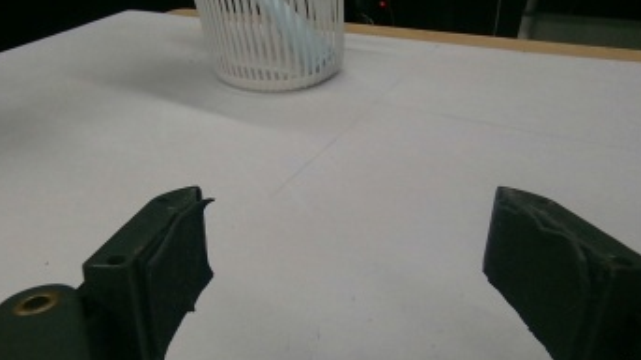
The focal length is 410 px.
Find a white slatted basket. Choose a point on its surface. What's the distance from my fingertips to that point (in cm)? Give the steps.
Where the fingertips would meet: pixel (345, 232), depth ≈ 11.2 cm
White slatted basket: pixel (271, 17), depth ≈ 29.8 cm
Ahead = object depth − fingertip depth = 29.8 − 11.2 = 18.6 cm
Right of the fingertips ≈ -3.9 cm
Down from the fingertips ≈ -14.5 cm
Distance = √(ahead² + right² + down²) = √(18.6² + (-3.9)² + (-14.5)²) = 23.9 cm
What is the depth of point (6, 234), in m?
0.23
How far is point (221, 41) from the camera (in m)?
0.34
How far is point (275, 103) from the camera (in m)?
0.33
